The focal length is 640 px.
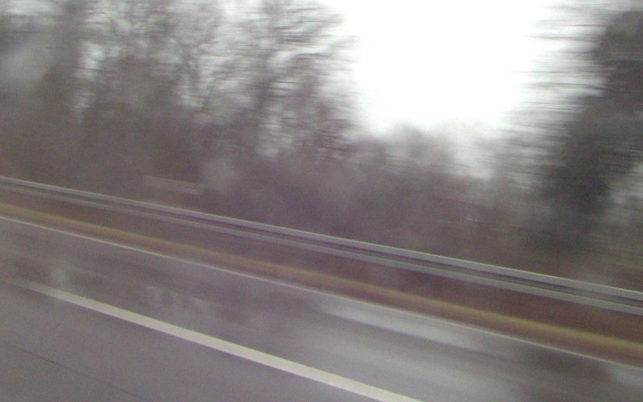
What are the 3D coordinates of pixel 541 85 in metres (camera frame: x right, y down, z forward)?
(9.78, -4.96, 28.59)

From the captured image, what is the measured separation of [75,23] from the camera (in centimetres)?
3339

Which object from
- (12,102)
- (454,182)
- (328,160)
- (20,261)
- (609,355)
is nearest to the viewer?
(609,355)

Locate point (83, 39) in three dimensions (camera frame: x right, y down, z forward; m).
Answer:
(-11.40, -7.43, 30.01)

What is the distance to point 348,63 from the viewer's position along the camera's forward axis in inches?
2036

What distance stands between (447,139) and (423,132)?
7.03ft

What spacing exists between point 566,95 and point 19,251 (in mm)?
26845

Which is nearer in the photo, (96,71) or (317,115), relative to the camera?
(96,71)

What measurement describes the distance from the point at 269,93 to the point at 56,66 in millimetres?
20474

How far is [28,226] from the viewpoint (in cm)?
1329

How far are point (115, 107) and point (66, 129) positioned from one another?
5528mm

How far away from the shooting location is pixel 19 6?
33.6 m

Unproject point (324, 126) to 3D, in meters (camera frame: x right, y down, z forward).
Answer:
(0.14, -4.29, 38.16)

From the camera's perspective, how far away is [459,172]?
200ft

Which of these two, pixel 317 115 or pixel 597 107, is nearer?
pixel 597 107

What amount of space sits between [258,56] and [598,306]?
42913mm

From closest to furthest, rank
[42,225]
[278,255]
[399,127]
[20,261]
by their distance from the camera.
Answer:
1. [20,261]
2. [42,225]
3. [278,255]
4. [399,127]

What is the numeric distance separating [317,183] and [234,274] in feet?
87.0

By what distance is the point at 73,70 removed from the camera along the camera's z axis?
33.7 metres

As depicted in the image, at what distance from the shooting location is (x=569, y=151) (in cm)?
2732

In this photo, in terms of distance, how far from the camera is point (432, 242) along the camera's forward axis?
16.3 metres

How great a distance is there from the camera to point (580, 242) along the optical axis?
27.9 meters

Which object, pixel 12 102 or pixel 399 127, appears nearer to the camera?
pixel 12 102
